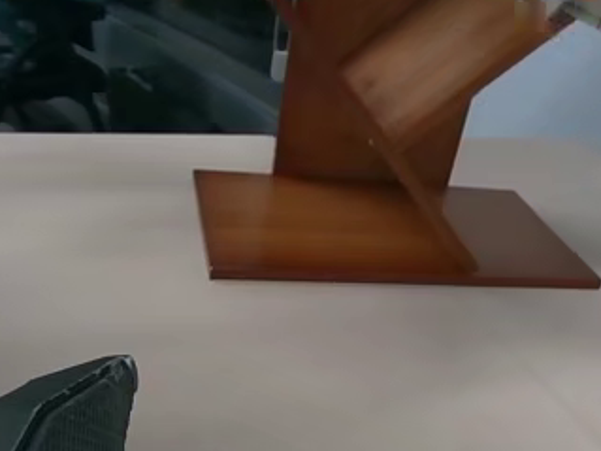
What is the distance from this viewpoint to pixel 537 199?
68.2cm

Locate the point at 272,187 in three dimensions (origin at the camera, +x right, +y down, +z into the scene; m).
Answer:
(-0.022, -0.029, 0.603)

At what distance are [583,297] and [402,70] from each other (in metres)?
0.20

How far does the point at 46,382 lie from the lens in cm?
8.5

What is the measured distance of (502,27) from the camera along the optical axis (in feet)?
1.60

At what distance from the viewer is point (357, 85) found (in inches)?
22.01

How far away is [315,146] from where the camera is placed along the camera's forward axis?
622 millimetres

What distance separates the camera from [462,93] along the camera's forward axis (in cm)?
47.0

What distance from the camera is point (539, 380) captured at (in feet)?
1.38

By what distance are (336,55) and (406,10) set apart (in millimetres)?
63

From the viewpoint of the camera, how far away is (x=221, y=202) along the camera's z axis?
56.9 centimetres

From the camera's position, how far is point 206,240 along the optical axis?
0.51 meters

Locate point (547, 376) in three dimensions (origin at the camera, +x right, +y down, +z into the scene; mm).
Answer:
(145, 88, 426)

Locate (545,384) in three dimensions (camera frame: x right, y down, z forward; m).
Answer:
(0.141, 0.091, 0.418)
